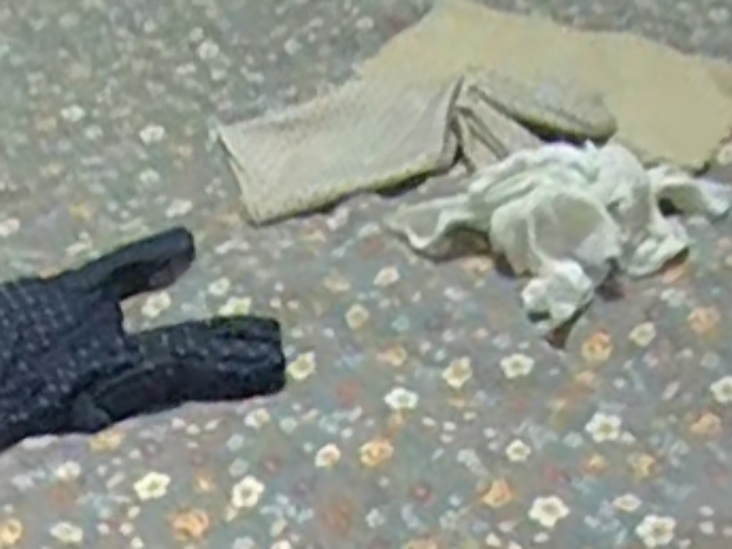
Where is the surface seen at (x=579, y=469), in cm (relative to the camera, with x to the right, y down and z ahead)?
(7.7, 7.0, 43.3)

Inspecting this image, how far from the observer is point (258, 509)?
42.3 centimetres

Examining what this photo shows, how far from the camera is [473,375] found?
1.539ft

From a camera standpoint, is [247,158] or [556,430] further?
[247,158]

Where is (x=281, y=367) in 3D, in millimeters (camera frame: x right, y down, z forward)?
(-33, 37, 475)

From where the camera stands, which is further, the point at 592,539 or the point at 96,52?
the point at 96,52

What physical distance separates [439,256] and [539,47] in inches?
6.11

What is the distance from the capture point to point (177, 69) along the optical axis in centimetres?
67.1

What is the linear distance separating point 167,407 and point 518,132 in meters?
0.219

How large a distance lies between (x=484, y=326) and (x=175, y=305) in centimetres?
13.1

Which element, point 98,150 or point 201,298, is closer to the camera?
point 201,298

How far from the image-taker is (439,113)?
23.01 inches

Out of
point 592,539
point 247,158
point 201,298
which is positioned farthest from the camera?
point 247,158

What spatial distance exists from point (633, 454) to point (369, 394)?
0.101m

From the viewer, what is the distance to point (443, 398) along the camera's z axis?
0.461 m

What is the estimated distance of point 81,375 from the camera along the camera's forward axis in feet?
1.489

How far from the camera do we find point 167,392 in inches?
17.87

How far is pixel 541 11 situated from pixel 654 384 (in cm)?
27.4

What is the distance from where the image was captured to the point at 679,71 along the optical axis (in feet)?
1.950

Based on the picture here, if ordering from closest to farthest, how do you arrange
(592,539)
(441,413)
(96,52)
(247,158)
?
(592,539), (441,413), (247,158), (96,52)

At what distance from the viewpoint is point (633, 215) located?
49.9 centimetres

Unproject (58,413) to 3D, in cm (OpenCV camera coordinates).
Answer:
(-11.7, 5.3, 45.1)

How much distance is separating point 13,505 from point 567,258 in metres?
0.243
